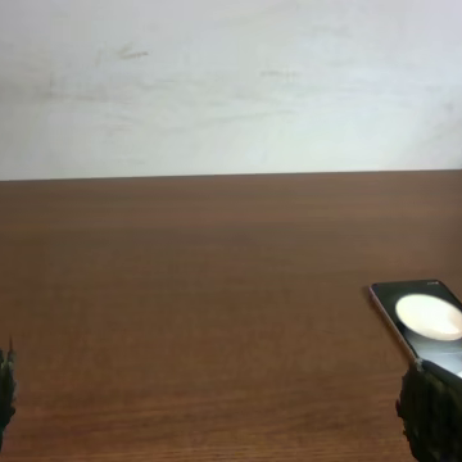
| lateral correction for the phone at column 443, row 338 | right |
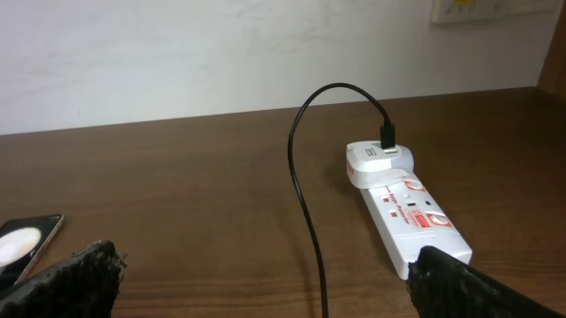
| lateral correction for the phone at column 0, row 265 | left |
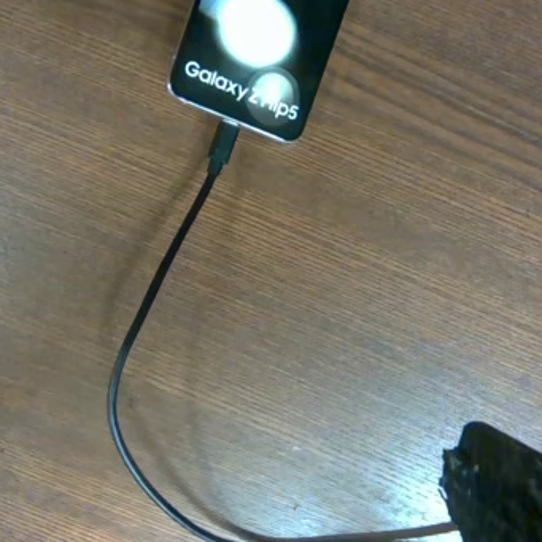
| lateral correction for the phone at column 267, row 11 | right |
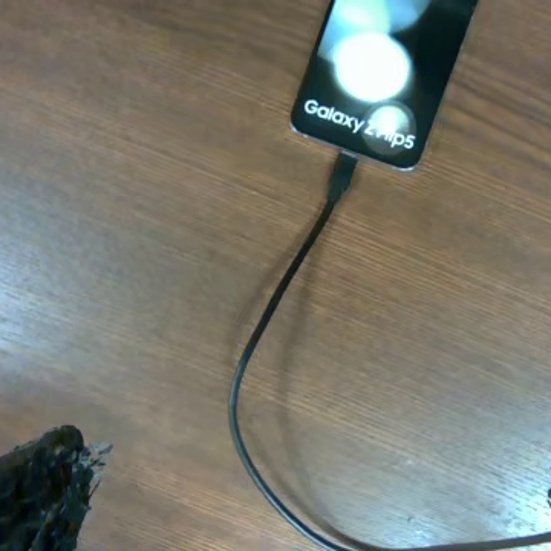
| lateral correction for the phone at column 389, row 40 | right |
